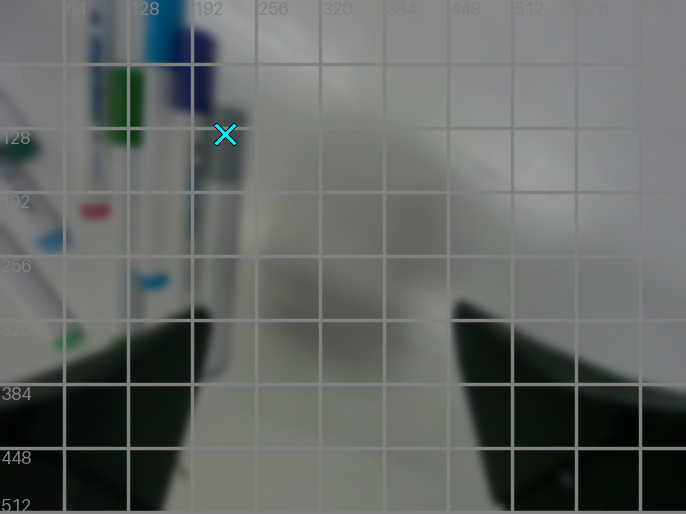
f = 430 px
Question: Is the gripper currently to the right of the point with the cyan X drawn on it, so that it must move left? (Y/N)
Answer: Y

